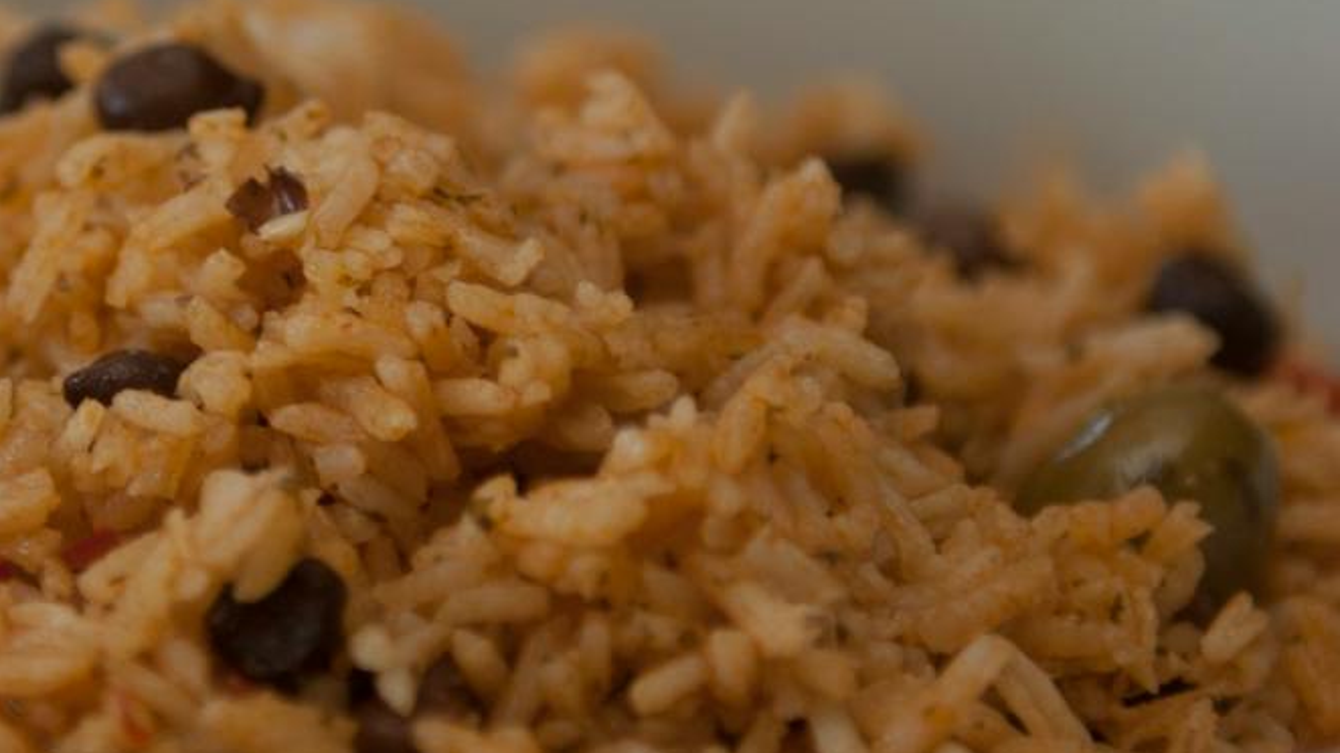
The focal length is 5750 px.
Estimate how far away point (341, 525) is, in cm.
42.5
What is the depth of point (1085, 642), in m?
0.43
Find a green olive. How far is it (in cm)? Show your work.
Position in the image: (1181, 474)
Edge pixels: (1075, 436), (1274, 513)
Apparent size = √((1274 − 1075)² + (513 − 436)²) = 213 px
Actual size ≈ 1.7 cm
Depth = focal length × actual size ÷ apparent size = 5750 × 1.7 ÷ 213 = 45.9 cm
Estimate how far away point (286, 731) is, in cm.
40.6
